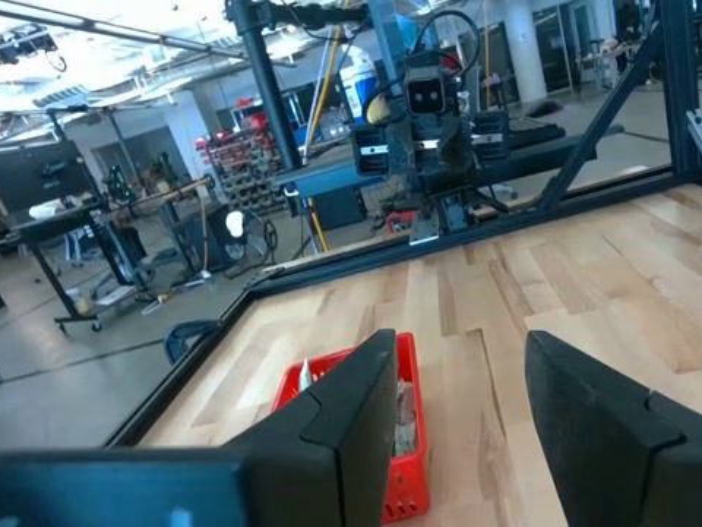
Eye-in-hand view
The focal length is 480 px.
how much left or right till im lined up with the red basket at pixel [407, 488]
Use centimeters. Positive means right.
-1.8
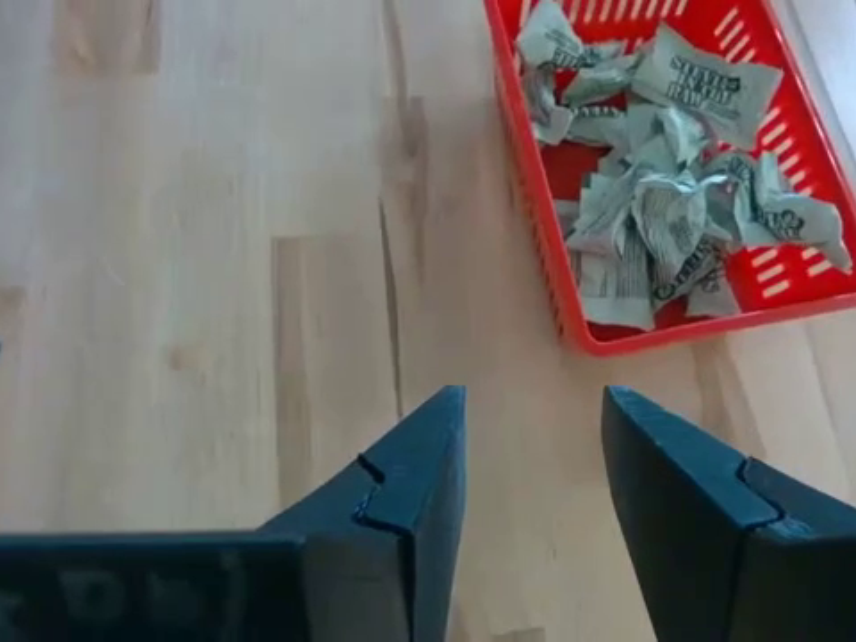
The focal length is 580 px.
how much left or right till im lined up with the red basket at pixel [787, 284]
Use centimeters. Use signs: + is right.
10.6
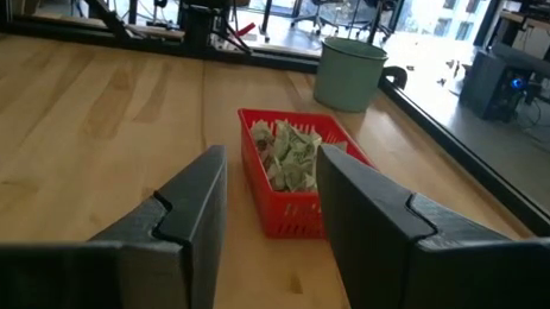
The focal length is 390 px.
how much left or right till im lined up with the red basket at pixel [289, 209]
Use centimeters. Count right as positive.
2.6
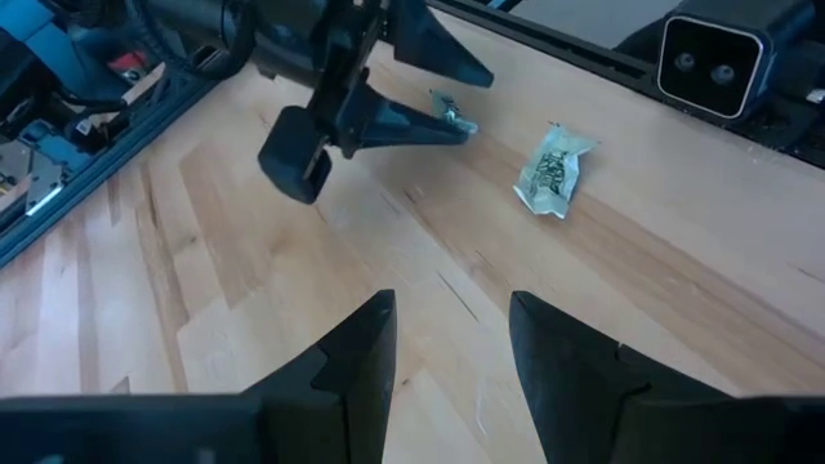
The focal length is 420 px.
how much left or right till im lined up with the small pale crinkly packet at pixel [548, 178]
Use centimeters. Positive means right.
6.0
